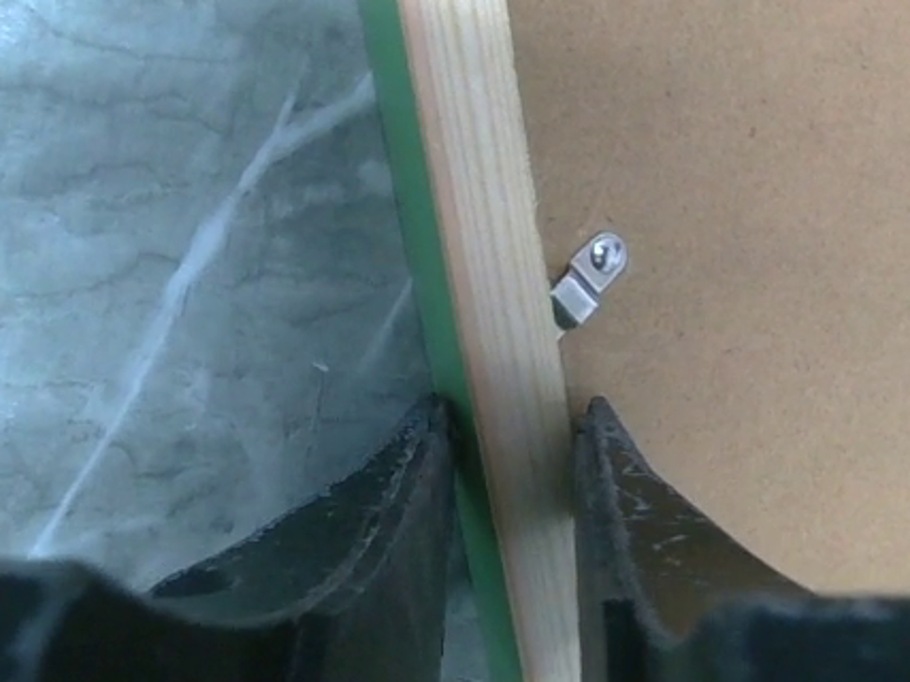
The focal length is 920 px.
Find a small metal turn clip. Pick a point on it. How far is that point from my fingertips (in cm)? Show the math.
Where the fingertips would meet: pixel (518, 412), depth ≈ 14.9 cm
Small metal turn clip: pixel (582, 278), depth ≈ 15.0 cm
Ahead = object depth - fingertip depth = 15.0 - 14.9 = 0.1 cm
Right of the fingertips ≈ 1.0 cm
Down from the fingertips ≈ -2.2 cm
Straight-line distance = sqrt(ahead^2 + right^2 + down^2) = sqrt(0.1^2 + 1.0^2 + (-2.2)^2) = 2.4 cm
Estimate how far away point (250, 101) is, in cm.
13.0
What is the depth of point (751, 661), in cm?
3.2
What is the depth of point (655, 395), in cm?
16.1
